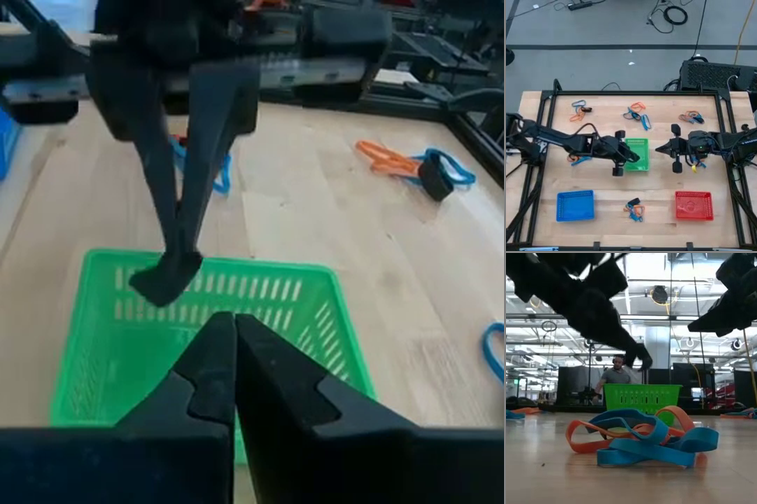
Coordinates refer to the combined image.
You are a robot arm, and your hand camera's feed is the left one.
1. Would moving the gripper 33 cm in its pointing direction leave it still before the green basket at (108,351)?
No
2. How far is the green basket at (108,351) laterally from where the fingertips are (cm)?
About 6.4 cm to the left, I think.
